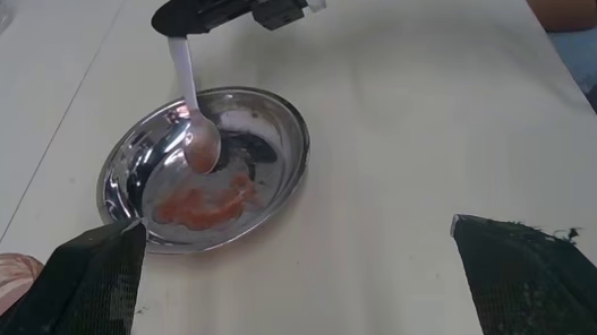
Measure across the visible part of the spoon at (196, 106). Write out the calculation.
Physical size ≈ 9.7 cm
Opposite edges: (187, 40), (206, 172)
Apparent size = √((206 - 187)² + (172 - 40)²) = 133 px
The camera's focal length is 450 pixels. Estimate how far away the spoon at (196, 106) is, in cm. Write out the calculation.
Depth = focal length · physical size / apparent size = 450 · 9.7 / 133 = 32.8 cm
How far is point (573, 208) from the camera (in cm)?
22.9
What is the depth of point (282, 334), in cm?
22.3
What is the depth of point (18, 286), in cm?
18.9
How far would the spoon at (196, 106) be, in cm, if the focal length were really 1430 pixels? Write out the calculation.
Depth = focal length · physical size / apparent size = 1430 · 9.7 / 133 = 104.3 cm
